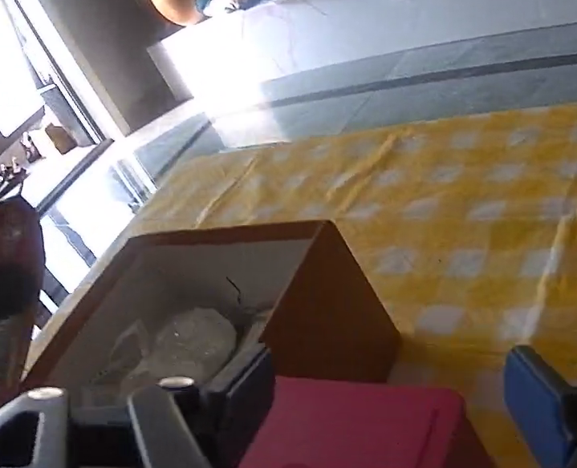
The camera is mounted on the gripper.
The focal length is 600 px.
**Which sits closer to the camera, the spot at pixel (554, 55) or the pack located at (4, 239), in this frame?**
the pack located at (4, 239)

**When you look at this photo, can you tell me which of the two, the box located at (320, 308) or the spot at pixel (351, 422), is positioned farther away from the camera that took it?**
the box located at (320, 308)

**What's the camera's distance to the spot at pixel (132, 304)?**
approximately 495 millimeters

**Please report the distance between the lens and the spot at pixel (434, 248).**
approximately 477 millimeters

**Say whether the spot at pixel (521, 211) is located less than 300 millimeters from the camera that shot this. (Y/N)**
N

